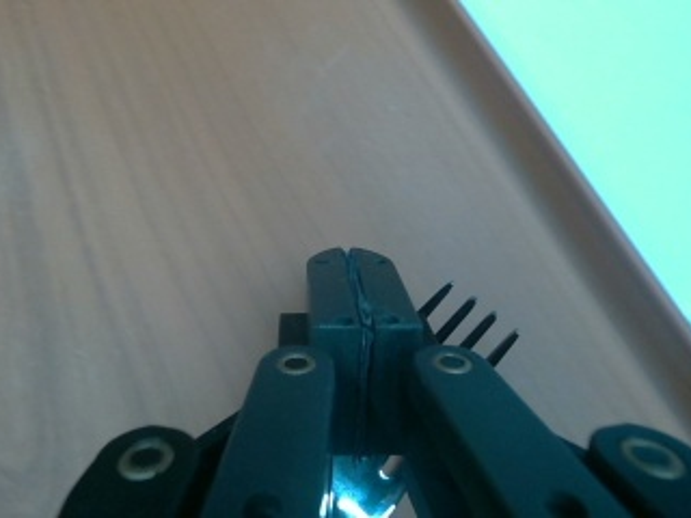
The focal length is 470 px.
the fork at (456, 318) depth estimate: 11.9 cm
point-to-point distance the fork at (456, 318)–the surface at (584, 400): 3.6 cm
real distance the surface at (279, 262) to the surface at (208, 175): 3.0 cm
